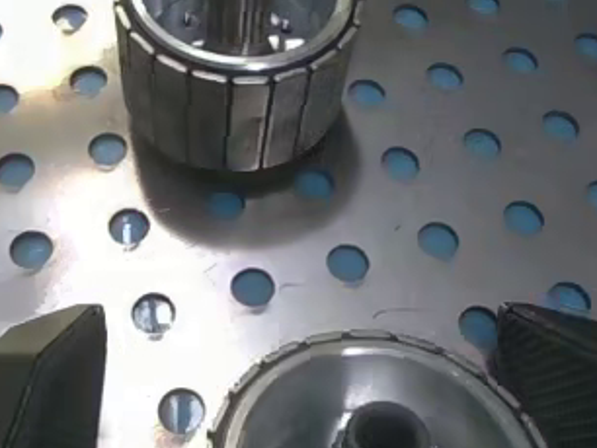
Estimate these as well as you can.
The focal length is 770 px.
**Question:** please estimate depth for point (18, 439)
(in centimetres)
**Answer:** Point (18, 439) sits 6.8 centimetres from the camera.

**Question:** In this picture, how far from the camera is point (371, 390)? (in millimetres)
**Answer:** The distance between the lens and point (371, 390) is 93 millimetres.

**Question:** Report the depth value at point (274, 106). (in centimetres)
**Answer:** Point (274, 106) is at a depth of 10.8 centimetres.

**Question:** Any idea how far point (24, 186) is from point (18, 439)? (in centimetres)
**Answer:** As the crow flies, point (24, 186) to point (18, 439) is 5.6 centimetres.

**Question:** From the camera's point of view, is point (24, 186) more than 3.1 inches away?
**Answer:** Yes.

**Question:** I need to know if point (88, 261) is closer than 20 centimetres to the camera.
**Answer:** Yes.

